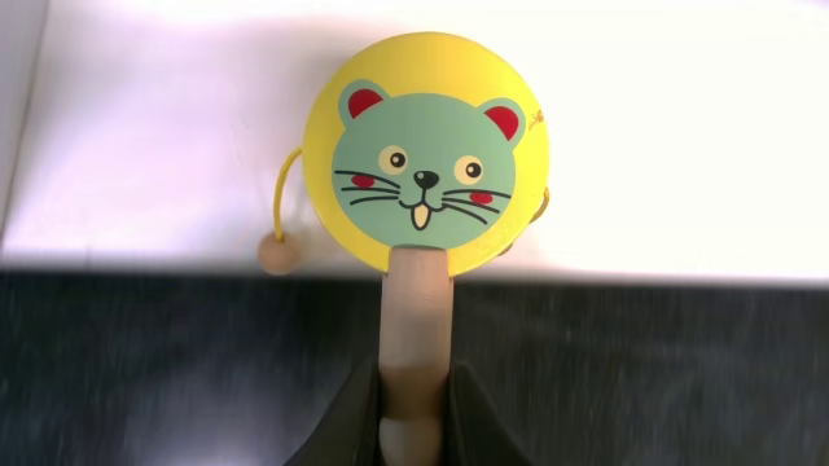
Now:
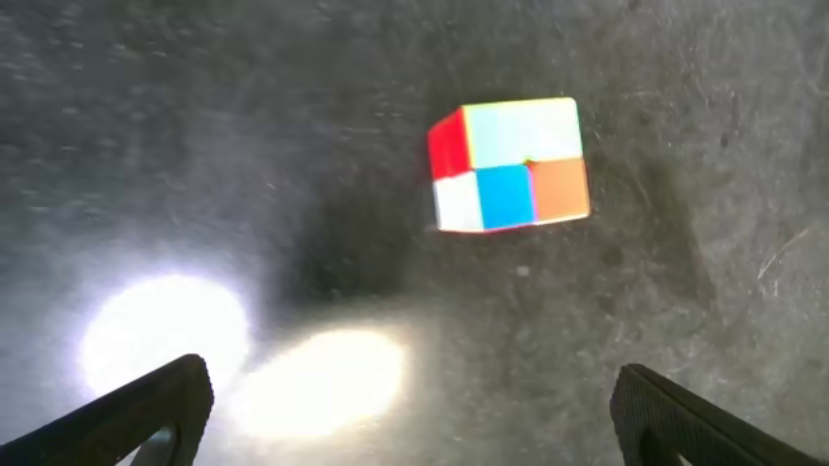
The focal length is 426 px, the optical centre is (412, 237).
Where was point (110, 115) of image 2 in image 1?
out of view
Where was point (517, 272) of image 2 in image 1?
out of view
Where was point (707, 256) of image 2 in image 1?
out of view
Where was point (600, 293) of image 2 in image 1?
out of view
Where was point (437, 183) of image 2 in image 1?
out of view
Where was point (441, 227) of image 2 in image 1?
out of view
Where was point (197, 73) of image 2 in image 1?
out of view
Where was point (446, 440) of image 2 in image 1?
out of view
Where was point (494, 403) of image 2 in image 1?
out of view
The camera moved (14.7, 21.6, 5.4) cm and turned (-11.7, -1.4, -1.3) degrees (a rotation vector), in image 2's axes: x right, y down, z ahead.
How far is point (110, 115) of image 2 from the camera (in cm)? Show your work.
Same point in image 1: out of view, so can't triangulate
Estimated depth ≈ 17.7 cm
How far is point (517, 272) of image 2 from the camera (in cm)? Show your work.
Same point in image 1: out of view, so can't triangulate
Estimated depth ≈ 22.0 cm
